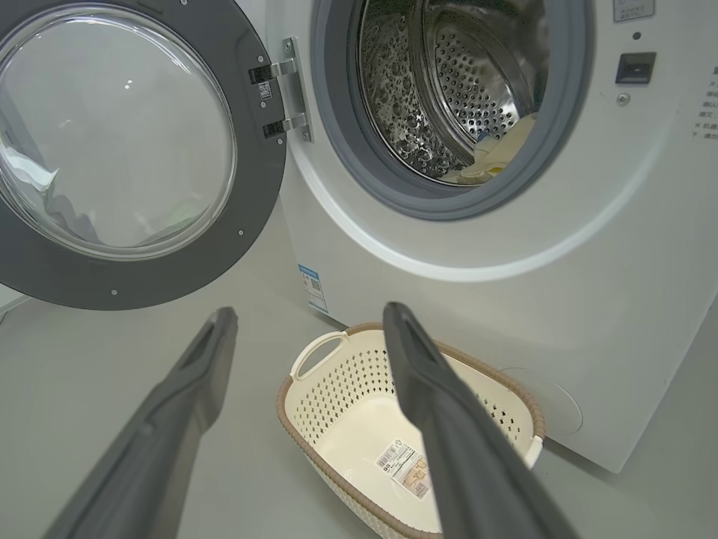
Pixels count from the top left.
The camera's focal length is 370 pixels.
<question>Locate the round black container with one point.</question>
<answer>I can't tell, because I don't see any round black container.</answer>
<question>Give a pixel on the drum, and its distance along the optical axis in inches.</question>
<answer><454, 90>, 23.7 inches</answer>
